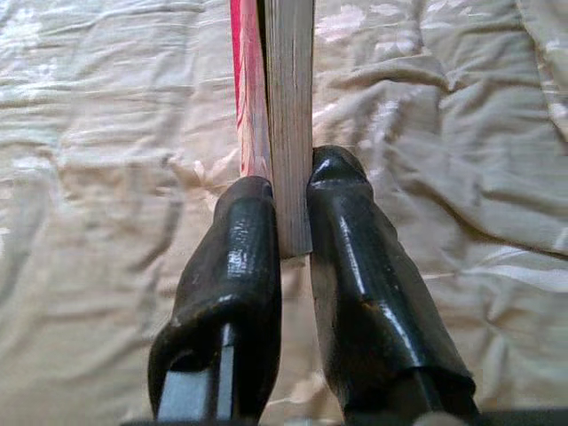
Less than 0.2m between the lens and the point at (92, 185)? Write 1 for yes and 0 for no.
0

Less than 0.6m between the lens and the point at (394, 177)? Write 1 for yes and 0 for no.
1

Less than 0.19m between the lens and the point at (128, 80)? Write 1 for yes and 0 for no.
0

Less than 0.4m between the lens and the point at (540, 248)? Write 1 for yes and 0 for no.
1

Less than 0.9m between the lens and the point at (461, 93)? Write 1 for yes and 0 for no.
1

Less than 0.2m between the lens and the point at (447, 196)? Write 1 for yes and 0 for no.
0

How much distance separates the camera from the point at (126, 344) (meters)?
~0.315m.

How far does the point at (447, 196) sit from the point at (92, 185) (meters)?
~0.358m.

